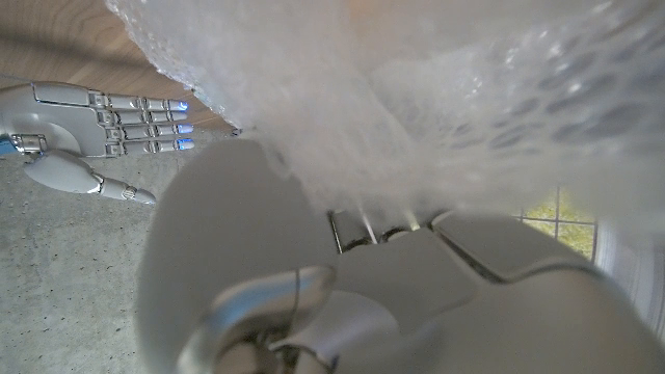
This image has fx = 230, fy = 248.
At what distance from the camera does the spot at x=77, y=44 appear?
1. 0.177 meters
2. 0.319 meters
2
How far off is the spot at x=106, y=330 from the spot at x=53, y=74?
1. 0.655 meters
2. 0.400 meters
1
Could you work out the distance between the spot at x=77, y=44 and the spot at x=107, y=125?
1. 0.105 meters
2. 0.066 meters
1
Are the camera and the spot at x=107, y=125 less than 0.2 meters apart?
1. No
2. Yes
1
